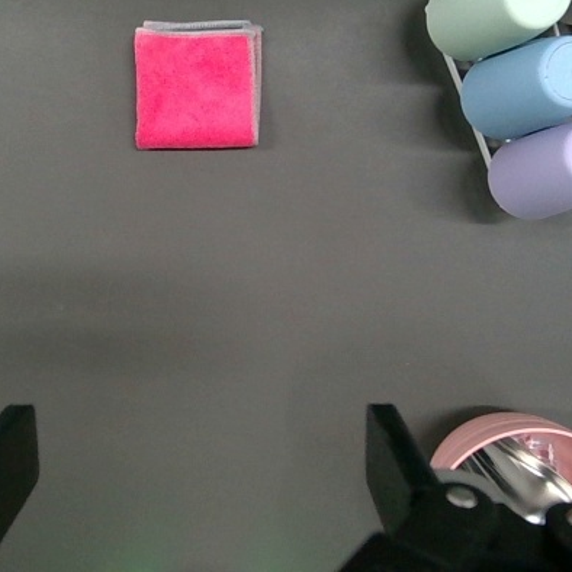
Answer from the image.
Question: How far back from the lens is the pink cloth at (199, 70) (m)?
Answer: 0.548 m

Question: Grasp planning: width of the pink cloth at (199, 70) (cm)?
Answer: 12.0 cm

